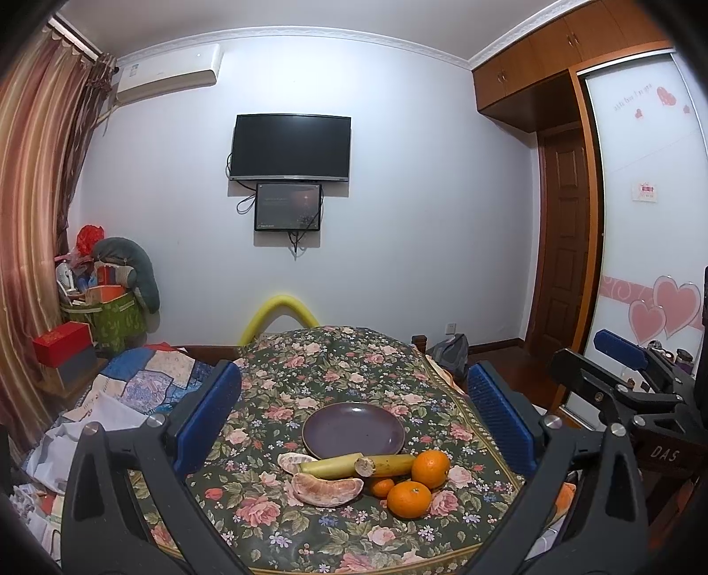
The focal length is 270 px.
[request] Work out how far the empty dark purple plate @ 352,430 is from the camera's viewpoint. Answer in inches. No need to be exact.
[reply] Approximately 19 in.
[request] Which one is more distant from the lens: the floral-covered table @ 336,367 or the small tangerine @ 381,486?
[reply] the floral-covered table
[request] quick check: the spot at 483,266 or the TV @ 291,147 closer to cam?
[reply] I'd say the TV @ 291,147.
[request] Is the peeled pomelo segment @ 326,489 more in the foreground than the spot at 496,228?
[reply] Yep
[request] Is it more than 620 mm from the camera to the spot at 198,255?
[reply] Yep
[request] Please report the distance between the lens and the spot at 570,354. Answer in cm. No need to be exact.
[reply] I'd estimate 11 cm.
